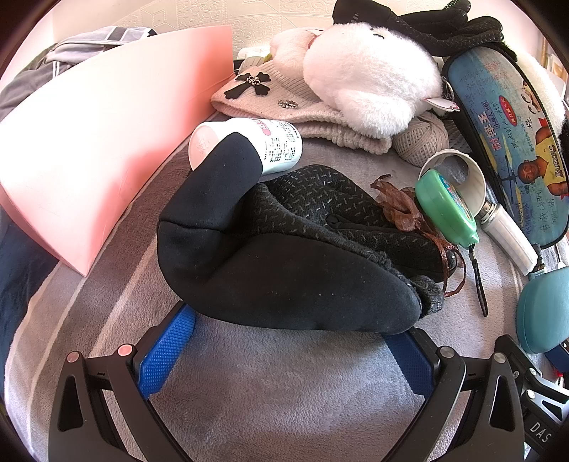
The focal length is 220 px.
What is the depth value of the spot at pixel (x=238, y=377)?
roughly 8.2 centimetres
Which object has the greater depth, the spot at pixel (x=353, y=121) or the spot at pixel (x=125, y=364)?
the spot at pixel (x=353, y=121)
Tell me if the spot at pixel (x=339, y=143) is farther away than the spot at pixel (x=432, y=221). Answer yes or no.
yes
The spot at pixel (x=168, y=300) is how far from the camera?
roughly 9.9 centimetres
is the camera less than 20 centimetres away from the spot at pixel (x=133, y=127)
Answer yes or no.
yes
